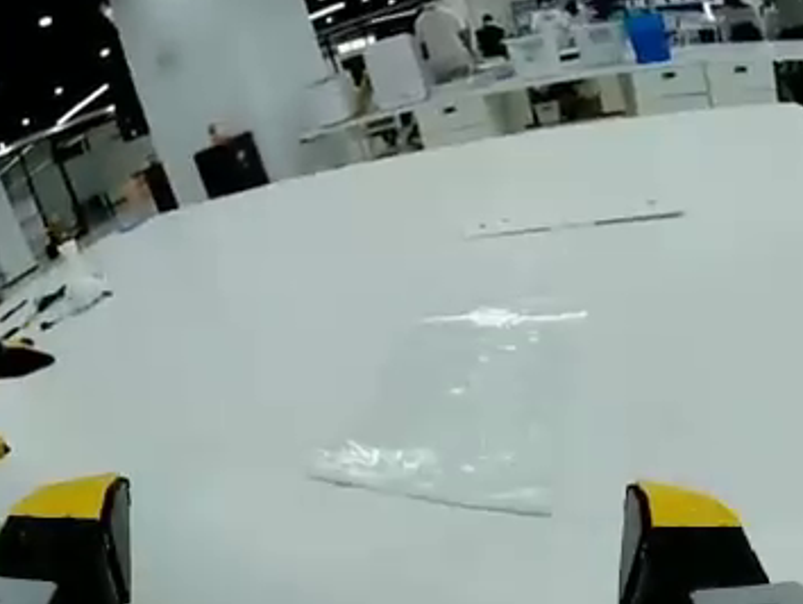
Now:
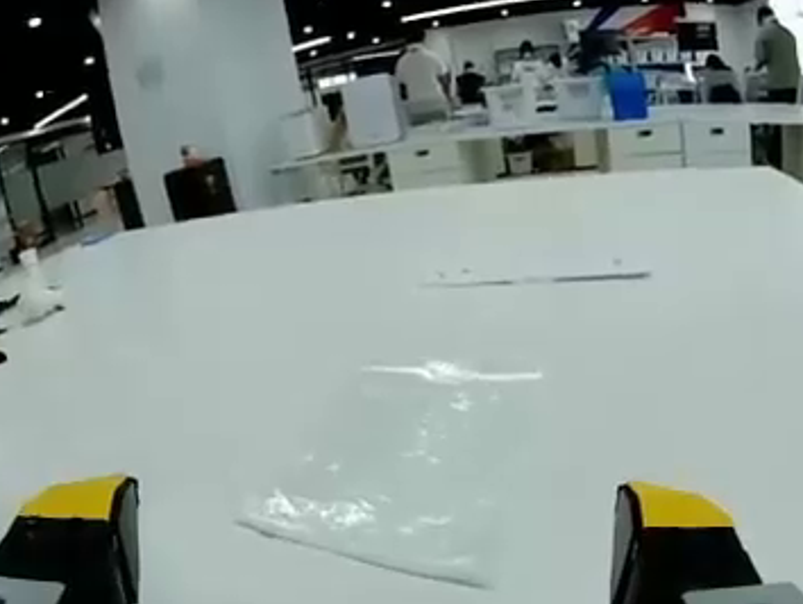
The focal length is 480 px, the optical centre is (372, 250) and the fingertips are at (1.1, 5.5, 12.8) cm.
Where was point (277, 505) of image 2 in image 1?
[348, 455]
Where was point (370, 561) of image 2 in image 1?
[436, 500]
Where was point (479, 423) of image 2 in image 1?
[528, 365]
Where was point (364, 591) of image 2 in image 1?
[429, 529]
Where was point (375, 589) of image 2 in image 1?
[440, 526]
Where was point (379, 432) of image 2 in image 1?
[435, 380]
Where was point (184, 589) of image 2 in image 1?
[251, 544]
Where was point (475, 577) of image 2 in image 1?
[536, 507]
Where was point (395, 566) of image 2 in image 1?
[460, 502]
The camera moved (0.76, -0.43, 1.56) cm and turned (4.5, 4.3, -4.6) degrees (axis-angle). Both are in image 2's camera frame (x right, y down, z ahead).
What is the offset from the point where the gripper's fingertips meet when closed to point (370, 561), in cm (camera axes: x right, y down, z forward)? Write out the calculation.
In image 1: (436, 500)
Lens distortion: too large to triangulate
Estimated depth ≈ 23.4 cm
Right of the camera ≈ -0.1 cm
Down from the camera ≈ 17.9 cm
From the fingertips = (right, down, depth) - fingertips = (-0.1, 17.9, 23.4) - (1.1, 5.5, 12.8) = (-1.2, 12.4, 10.6) cm
Between the fingers? no
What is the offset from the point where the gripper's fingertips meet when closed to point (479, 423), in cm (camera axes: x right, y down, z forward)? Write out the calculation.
In image 1: (528, 365)
Lens distortion: too large to triangulate
Estimated depth ≈ 33.9 cm
Right of the camera ≈ 8.1 cm
Down from the camera ≈ 13.0 cm
From the fingertips = (right, down, depth) - fingertips = (8.1, 13.0, 33.9) - (1.1, 5.5, 12.8) = (7.0, 7.5, 21.1) cm
Between the fingers? no
